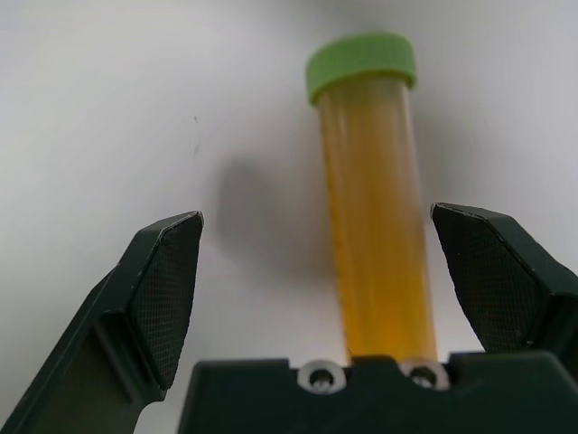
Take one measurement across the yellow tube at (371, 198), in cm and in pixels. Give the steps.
Physical size: about 2.3 cm
Edges: (329, 202), (419, 195)
Apparent size = sqrt((419 - 329)^2 + (202 - 195)^2) = 90 px
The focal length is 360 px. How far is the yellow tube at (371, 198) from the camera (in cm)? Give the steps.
Depth = focal length * physical size / apparent size = 360 * 2.3 / 90 = 9.2 cm
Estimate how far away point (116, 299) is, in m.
0.061
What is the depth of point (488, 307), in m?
0.077
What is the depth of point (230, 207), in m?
0.121
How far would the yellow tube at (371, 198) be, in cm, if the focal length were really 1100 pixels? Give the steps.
Depth = focal length * physical size / apparent size = 1100 * 2.3 / 90 = 28.1 cm
